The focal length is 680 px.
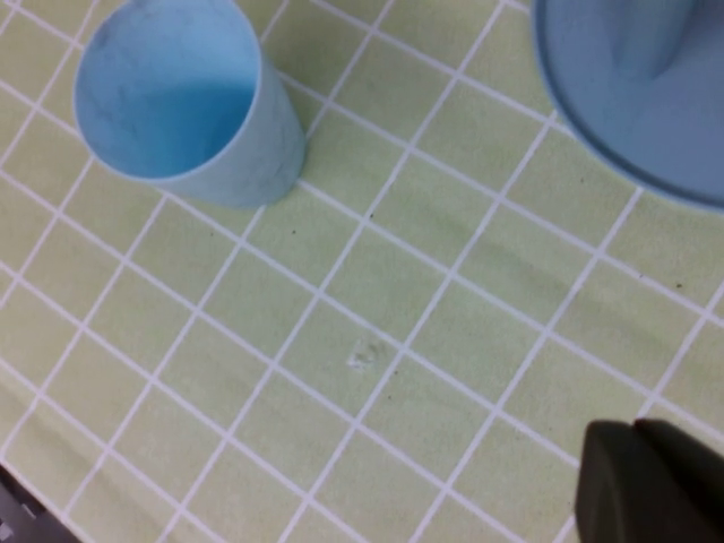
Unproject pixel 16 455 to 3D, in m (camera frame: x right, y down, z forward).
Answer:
(-0.172, 0.089, 0.353)

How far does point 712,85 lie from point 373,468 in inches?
8.82

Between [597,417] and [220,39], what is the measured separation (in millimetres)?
224

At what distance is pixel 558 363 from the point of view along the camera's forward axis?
29.9cm

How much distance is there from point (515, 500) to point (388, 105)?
0.191 m

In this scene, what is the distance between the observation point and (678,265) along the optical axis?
11.55 inches

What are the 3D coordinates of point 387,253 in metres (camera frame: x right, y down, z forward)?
(0.016, -0.013, 0.323)

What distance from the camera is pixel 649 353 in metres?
0.291

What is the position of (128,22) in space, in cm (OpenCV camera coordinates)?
(-8.7, -10.0, 26.6)

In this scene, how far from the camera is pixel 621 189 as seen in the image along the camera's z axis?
303 millimetres

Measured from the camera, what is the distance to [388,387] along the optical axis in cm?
31.4

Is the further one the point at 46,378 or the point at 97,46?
the point at 46,378

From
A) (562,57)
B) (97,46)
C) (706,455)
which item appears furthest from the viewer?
(562,57)

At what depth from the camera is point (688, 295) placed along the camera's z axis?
291mm

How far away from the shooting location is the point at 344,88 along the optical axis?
1.117ft

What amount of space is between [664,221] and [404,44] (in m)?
0.147

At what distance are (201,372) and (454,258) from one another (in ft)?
0.441

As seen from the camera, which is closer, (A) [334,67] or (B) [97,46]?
(B) [97,46]

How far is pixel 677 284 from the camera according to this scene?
293mm

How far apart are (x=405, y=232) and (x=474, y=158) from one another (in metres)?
0.047

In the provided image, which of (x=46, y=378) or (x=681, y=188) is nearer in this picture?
(x=681, y=188)

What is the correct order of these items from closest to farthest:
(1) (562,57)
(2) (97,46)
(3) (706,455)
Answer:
(3) (706,455) < (2) (97,46) < (1) (562,57)

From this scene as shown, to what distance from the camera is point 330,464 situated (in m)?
0.315
